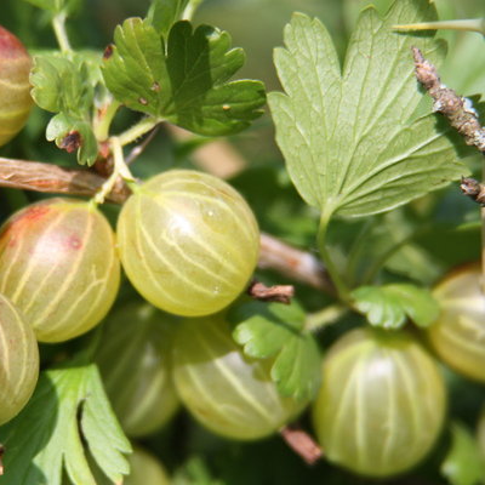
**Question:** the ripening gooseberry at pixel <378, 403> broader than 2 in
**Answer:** nope

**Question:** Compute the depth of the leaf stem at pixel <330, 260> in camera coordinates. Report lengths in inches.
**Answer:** 7.0 in

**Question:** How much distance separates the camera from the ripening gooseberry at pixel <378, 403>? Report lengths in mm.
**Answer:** 181 mm

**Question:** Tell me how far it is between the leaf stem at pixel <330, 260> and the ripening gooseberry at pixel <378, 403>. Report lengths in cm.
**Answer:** 2.3 cm

